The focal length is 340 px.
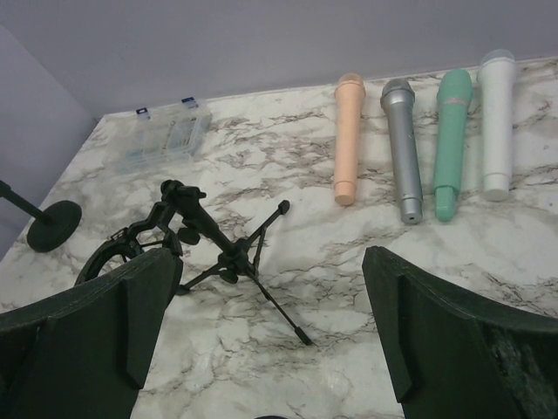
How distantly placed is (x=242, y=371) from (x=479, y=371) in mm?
362

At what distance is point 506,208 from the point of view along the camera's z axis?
388 millimetres

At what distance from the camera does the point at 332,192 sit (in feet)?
1.58

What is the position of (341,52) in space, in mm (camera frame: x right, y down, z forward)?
(101, -267, 573)

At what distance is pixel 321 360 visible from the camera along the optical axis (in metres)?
0.36

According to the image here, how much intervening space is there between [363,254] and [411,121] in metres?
0.20

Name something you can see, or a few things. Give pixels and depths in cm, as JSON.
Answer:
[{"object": "microphones", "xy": [402, 148], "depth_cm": 44.5}, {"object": "tripod stand", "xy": [234, 256], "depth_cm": 38.8}]

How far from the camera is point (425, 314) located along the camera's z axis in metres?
0.09

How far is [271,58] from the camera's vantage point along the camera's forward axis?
0.62 meters

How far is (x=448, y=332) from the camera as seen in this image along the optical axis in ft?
0.25

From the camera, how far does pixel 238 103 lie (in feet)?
2.24

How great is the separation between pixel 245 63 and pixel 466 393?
0.66 meters

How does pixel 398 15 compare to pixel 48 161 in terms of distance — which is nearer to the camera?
pixel 398 15

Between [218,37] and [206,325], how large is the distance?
48.5cm

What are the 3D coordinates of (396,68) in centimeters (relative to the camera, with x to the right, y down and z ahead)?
(19.3, -24.0, 57.2)

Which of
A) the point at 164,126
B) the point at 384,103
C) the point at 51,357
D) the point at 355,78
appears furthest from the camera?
the point at 164,126

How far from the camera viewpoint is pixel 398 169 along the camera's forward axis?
0.43 metres

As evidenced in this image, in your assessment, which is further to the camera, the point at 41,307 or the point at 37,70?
the point at 37,70
